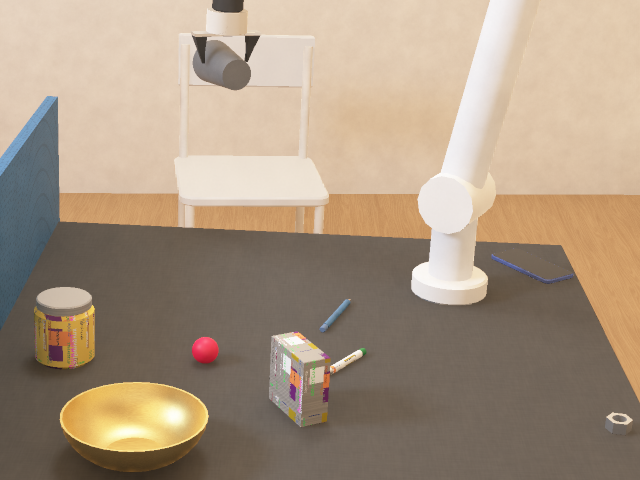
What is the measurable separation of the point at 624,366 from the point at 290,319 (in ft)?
6.81

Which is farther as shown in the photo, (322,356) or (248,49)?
(248,49)

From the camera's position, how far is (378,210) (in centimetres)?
523.9

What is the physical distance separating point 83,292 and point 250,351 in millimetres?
272

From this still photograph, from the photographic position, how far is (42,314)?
1947 millimetres

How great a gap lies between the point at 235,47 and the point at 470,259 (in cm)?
199.7

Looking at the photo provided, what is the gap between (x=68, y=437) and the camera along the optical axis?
1676mm

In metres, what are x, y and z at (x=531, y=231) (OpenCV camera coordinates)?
(0.807, -0.032, 5.102)

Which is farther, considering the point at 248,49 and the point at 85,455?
the point at 248,49

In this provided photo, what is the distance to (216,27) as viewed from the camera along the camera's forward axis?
235.9cm

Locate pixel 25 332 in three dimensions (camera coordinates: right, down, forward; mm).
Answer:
(-459, 144, 2083)

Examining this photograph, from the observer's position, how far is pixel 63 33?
5.02 meters

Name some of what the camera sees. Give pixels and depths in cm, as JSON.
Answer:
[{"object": "bowl", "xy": [133, 425], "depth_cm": 179.8}, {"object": "pen", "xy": [335, 315], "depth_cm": 218.5}]

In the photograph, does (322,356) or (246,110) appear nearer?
(322,356)

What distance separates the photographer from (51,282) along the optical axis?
2.28m

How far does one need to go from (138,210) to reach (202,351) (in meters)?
3.16

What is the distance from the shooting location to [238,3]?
2.36 m

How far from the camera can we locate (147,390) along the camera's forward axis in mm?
1814
